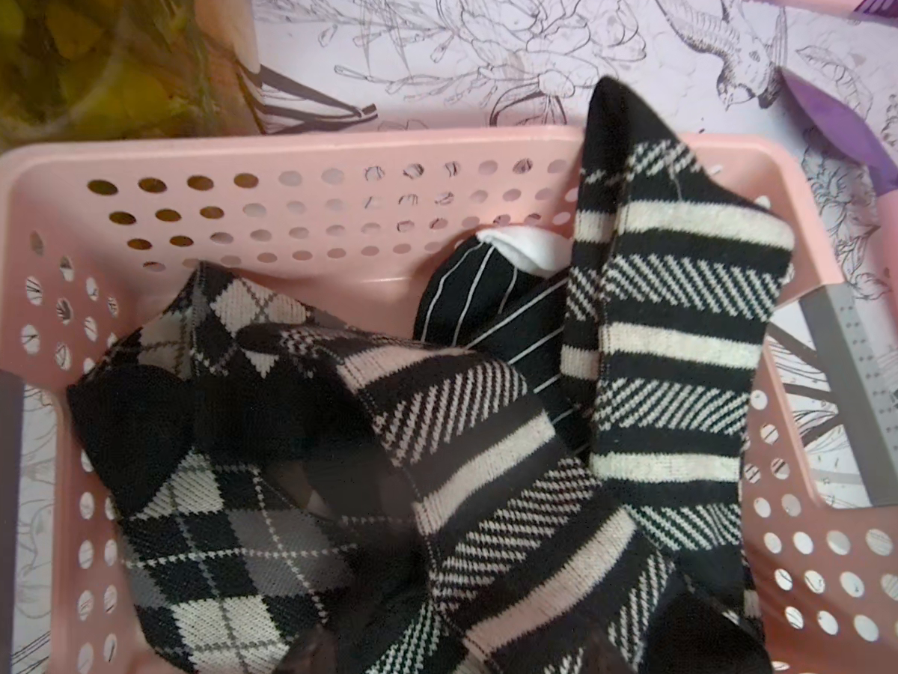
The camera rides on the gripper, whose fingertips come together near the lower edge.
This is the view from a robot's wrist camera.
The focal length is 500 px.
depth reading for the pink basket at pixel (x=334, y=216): 20.2 cm
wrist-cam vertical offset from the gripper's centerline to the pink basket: Up 5.0 cm
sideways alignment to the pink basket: Left 4.9 cm
